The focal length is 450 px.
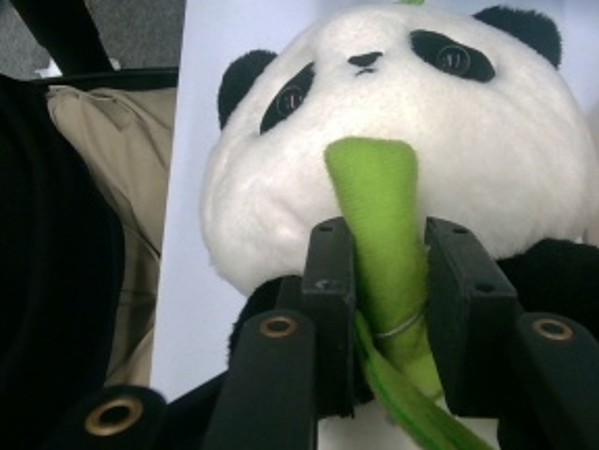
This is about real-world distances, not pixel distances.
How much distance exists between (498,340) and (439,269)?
18 millimetres

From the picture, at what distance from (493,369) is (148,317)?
1.075 ft

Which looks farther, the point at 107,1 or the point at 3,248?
the point at 107,1

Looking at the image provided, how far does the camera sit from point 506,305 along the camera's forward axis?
0.070 m

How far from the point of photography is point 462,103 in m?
0.116

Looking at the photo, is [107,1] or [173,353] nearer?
[173,353]

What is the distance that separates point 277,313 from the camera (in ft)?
0.238

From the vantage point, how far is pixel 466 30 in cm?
14.1

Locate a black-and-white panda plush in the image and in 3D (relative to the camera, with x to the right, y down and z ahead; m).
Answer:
(402, 96), at (0.027, -0.033, 0.115)

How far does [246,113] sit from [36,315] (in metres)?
0.220

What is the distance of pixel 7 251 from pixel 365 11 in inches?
10.14

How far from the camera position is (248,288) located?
124 millimetres

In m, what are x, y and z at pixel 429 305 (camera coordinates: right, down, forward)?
(0.027, 0.017, 0.092)

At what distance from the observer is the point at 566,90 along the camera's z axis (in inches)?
5.44

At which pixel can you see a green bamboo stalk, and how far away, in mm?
[373, 184], 90 mm

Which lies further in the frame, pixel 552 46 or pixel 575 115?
pixel 552 46

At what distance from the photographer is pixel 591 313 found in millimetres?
95

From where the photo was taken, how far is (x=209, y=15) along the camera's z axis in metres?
0.268

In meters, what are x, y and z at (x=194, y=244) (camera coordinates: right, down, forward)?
(-0.052, 0.010, 0.233)
